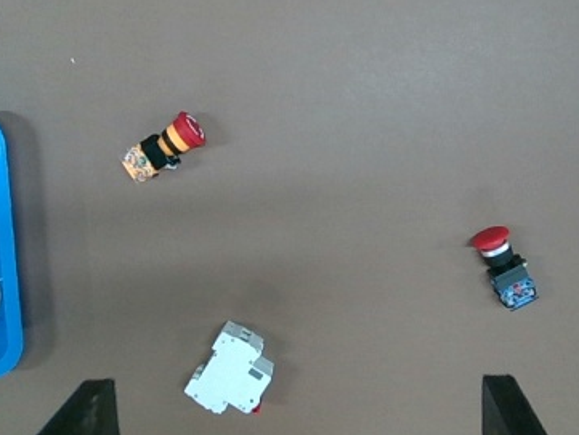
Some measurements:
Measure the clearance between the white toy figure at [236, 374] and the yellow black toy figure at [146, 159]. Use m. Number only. 0.16
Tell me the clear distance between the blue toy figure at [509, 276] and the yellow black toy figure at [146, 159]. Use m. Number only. 0.28
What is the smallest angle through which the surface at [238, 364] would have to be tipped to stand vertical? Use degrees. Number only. 87
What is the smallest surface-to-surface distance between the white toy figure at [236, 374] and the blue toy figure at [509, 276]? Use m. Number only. 0.23
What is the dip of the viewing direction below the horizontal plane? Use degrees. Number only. 80
